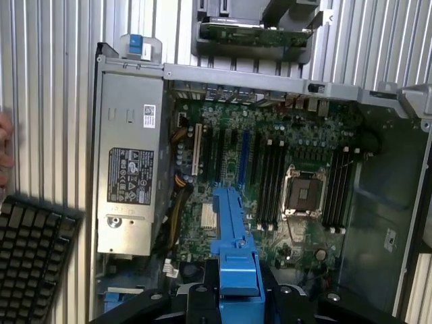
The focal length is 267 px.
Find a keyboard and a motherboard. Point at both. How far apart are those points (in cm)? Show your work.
Keyboard: pixel (30, 257), depth ~ 45.3 cm
Motherboard: pixel (270, 169), depth ~ 47.1 cm
Gap across the image ~ 44.2 cm
Depth gap = 47.1 - 45.3 = 1.8 cm
Distance = sqrt(gap across the image**2 + depth gap**2) = sqrt(44.2**2 + 1.8**2) = 44.2 cm
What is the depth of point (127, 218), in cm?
31.6
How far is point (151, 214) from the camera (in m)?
0.317
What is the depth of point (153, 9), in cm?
43.2
